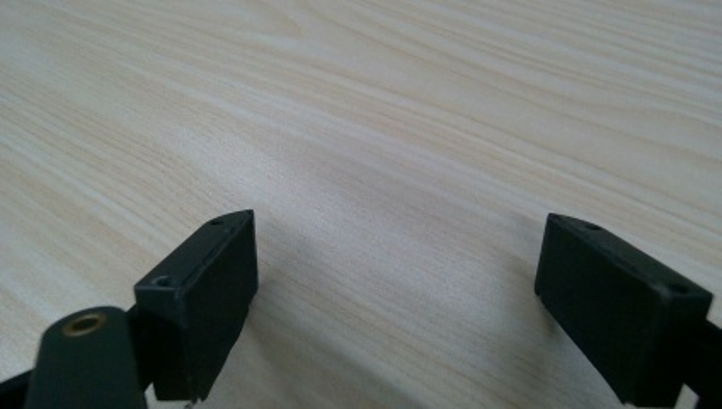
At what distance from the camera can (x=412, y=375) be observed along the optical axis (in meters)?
0.094

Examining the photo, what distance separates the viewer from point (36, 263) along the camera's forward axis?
0.108 meters

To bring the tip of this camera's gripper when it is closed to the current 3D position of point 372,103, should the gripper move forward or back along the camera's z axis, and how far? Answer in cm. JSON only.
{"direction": "forward", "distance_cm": 2.6}

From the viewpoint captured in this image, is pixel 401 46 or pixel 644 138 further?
pixel 401 46

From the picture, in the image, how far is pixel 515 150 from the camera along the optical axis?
0.418ft

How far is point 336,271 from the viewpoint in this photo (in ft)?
0.351

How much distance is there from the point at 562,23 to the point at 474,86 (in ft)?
0.191

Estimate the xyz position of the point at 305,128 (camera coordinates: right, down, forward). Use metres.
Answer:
(-0.020, -0.027, 0.132)

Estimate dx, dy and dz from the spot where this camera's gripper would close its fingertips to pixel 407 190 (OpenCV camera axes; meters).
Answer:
(0.006, -0.011, 0.007)

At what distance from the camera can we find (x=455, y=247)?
0.111m

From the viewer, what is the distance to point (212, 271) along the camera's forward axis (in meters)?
0.064

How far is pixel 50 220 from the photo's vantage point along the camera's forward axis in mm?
115

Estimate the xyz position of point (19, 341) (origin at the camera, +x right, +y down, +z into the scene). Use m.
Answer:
(-0.088, 0.036, 0.096)

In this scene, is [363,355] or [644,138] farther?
[644,138]

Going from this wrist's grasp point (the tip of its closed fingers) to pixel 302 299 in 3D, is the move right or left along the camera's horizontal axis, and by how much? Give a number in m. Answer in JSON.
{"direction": "left", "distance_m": 0.025}

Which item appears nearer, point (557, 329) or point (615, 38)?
point (557, 329)

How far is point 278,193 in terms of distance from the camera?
119 mm

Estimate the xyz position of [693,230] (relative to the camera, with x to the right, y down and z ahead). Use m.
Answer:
(0.102, 0.008, 0.113)

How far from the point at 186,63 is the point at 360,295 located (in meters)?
0.116

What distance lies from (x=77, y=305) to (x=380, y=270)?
8.5 centimetres

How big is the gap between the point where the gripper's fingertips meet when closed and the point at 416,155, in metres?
0.029

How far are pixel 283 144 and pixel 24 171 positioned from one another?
87mm

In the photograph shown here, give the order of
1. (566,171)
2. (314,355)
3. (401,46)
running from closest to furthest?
(314,355), (566,171), (401,46)

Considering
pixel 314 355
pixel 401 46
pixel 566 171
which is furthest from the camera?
pixel 401 46

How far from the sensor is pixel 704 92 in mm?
139

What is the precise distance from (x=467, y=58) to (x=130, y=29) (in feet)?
0.472

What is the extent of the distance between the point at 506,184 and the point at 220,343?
3.78 inches
